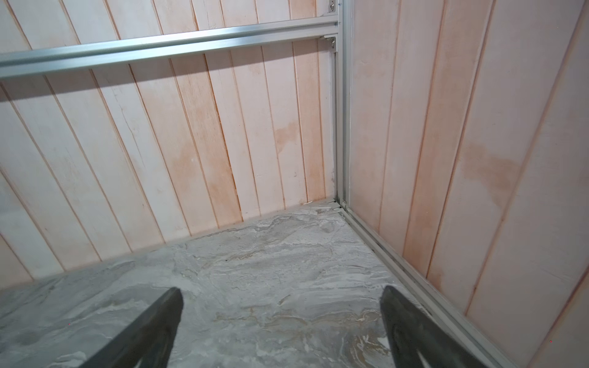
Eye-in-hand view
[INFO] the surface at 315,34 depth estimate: 0.401 meters.
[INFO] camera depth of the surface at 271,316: 0.304 meters.
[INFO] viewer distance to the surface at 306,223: 0.478 meters.
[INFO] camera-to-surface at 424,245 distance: 0.364 meters.
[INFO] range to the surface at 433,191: 0.326 meters.
